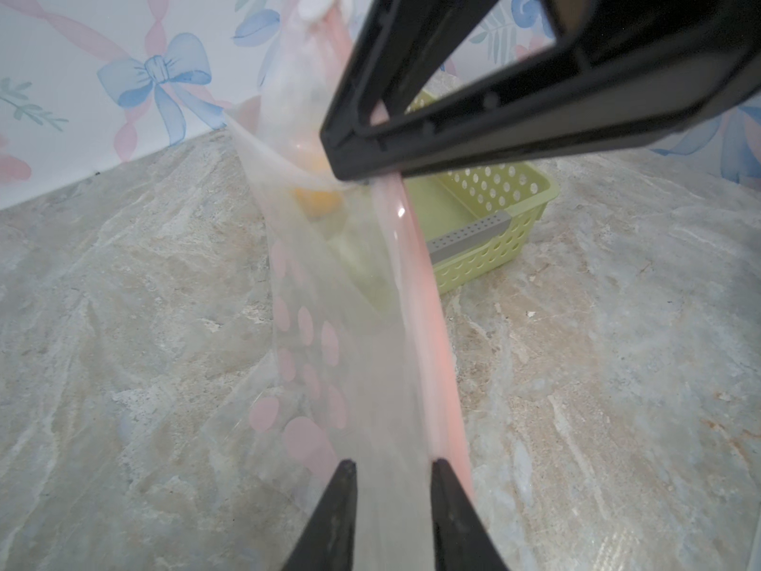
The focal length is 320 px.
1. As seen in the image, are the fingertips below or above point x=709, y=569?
Above.
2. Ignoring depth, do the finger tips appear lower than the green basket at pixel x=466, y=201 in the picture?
Yes.
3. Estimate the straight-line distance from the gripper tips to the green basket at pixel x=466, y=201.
34.5 cm.
